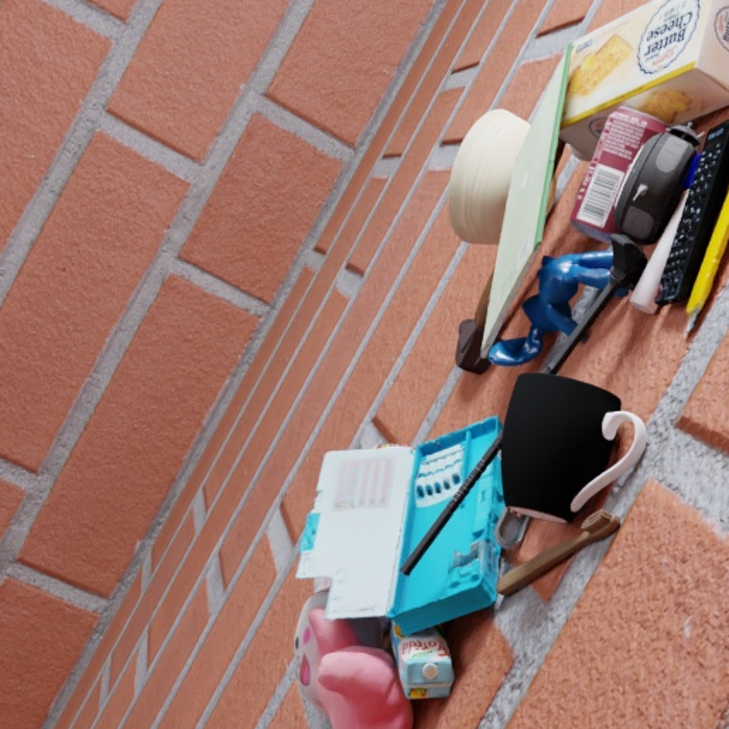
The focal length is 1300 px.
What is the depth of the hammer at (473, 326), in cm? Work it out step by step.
Opposite edges: (561, 144), (472, 374)
True size parallel to the image plane ≈ 25.8 cm
Size in the image = √((561 − 472)² + (374 − 144)²) = 247 px
Depth = focal length × true size / size in the image = 1300 × 25.8 / 247 = 135.8 cm
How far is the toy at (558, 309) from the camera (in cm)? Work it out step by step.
Opposite edges: (592, 250), (507, 366)
True size parallel to the image plane ≈ 12.9 cm
Size in the image = √((592 − 507)² + (366 − 250)²) = 144 px
Depth = focal length × true size / size in the image = 1300 × 12.9 / 144 = 116.5 cm
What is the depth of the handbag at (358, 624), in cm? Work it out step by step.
Opposite edges: (317, 592), (389, 630)
True size parallel to the image plane ≈ 8.3 cm
Size in the image = √((389 − 317)² + (630 − 592)²) = 81 px
Depth = focal length × true size / size in the image = 1300 × 8.3 / 81 = 133.2 cm
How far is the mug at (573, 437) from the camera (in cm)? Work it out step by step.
Opposite edges: (566, 377), (566, 522)
True size parallel to the image plane ≈ 10.9 cm
Size in the image = 522 − 377 = 145 px
Depth = focal length × true size / size in the image = 1300 × 10.9 / 145 = 97.7 cm
